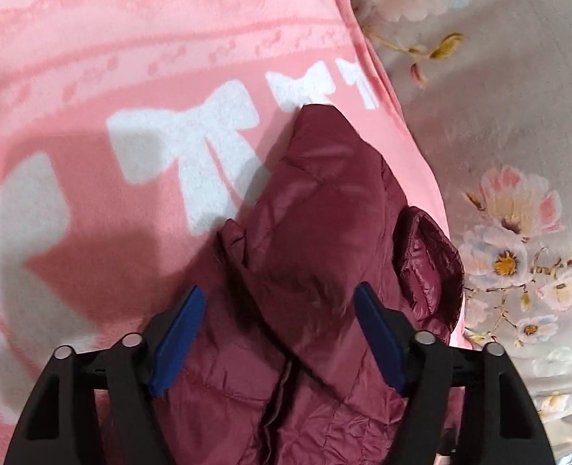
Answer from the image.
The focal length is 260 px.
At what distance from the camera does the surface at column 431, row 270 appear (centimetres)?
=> It's about 36.8 centimetres away.
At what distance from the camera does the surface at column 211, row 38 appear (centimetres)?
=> It's about 16.6 centimetres away.
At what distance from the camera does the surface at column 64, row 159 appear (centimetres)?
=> It's about 8.6 centimetres away.
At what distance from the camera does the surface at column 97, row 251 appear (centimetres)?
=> It's about 9.5 centimetres away.
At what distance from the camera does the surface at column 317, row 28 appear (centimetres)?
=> It's about 25.3 centimetres away.
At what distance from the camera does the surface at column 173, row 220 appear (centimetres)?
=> It's about 12.9 centimetres away.
